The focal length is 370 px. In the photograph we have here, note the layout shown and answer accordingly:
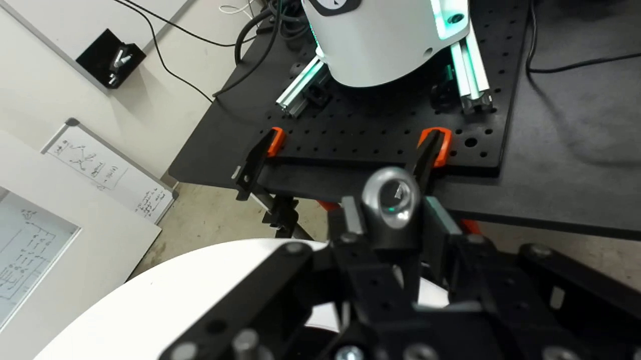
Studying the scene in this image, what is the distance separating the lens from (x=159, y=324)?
0.48 metres

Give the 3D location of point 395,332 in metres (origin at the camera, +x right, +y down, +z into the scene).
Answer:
(0.016, 0.032, 0.078)

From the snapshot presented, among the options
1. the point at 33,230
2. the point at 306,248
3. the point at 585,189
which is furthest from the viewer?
the point at 33,230

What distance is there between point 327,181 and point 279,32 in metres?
0.34

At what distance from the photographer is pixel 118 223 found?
1.55m

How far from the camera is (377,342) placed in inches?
3.19

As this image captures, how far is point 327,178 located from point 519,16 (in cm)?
27.3

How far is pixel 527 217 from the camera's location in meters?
0.29

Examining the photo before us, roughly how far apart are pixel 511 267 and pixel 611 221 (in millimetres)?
217

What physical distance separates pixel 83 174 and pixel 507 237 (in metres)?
1.55

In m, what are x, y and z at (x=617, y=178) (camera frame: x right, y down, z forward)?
(0.223, -0.001, 0.275)

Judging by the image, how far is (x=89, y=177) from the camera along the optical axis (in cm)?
148.5

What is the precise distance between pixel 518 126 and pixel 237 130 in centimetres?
36.8

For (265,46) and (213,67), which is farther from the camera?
(213,67)

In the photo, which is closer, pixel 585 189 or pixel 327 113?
pixel 585 189

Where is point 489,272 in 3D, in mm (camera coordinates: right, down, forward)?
(47, 26, 103)

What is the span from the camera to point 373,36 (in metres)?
0.36

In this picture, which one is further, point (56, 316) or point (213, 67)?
point (213, 67)

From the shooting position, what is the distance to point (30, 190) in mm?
1293

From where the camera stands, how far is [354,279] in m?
0.10

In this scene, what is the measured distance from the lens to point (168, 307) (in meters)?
0.49

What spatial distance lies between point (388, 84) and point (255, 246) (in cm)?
26.0

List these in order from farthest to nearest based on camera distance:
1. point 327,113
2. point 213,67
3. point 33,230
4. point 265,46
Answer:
1. point 213,67
2. point 33,230
3. point 265,46
4. point 327,113
